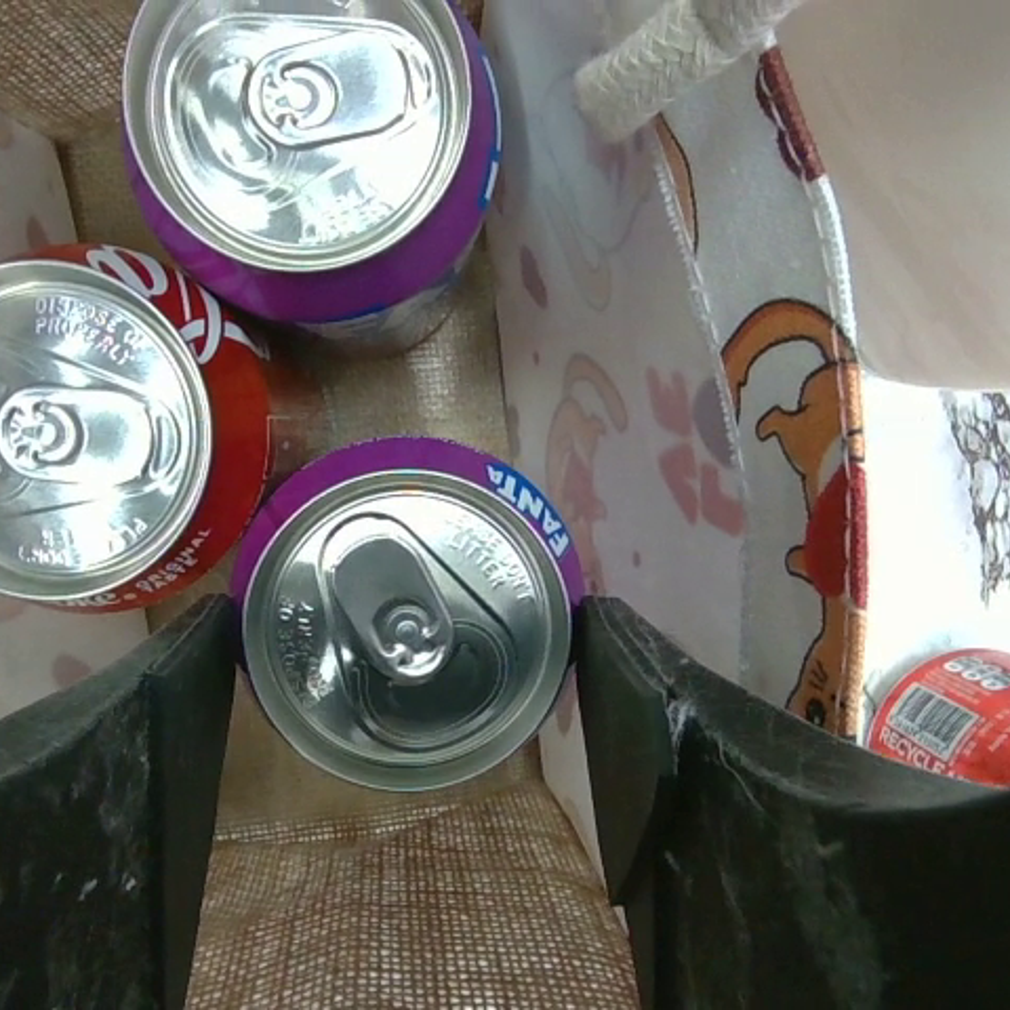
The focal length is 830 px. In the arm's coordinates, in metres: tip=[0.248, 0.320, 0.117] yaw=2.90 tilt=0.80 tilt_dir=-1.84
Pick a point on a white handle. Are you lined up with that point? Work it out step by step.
White handle: pixel (689, 41)
Spot straight below the gripper: (410, 610)
Offset right in the image ≈ 0.034 m
Offset up in the image ≈ 0.078 m
Image right, in the arm's axes = (cos(yaw), sin(yaw)) = (cos(2.90), sin(2.90)) = (-0.971, 0.239)
Image up, in the arm's axes = (-sin(yaw), cos(yaw)) = (-0.239, -0.971)
Move = offset right × image right + offset up × image up = 0.034 × (-0.971, 0.239) + 0.078 × (-0.239, -0.971) = (-0.052, -0.068) m
Target = tip + move = (0.248, 0.320) + (-0.052, -0.068) = (0.196, 0.252) m
Distance to move = √((-0.052)² + (-0.068)²) = 0.086 m
Lined up (within 0.02 m)? 0.086 ≥ 0.02, so no
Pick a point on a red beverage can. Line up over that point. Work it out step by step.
Red beverage can: pixel (87, 430)
Spot straight below the gripper: (410, 610)
Offset right in the image ≈ -0.051 m
Offset up in the image ≈ 0.032 m
Image right, in the arm's axes = (cos(yaw), sin(yaw)) = (cos(2.90), sin(2.90)) = (-0.971, 0.239)
Image up, in the arm's axes = (-sin(yaw), cos(yaw)) = (-0.239, -0.971)
Move = offset right × image right + offset up × image up = -0.051 × (-0.971, 0.239) + 0.032 × (-0.239, -0.971) = (0.042, -0.043) m
Target = tip + move = (0.248, 0.320) + (0.042, -0.043) = (0.290, 0.277) m
Distance to move = √(0.042² + (-0.043)²) = 0.060 m
Lined up to begin with (within 0.02 m)? 0.060 ≥ 0.02, so no
